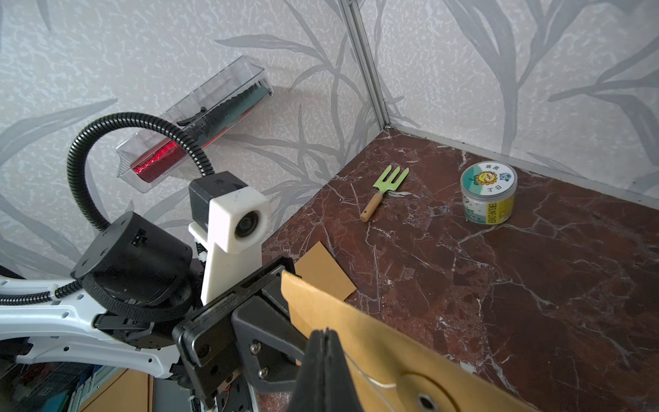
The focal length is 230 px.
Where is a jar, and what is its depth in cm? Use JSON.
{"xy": [488, 181], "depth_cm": 41.6}
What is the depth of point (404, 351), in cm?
9.5
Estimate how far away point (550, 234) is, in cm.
40.2
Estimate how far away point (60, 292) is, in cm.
24.7
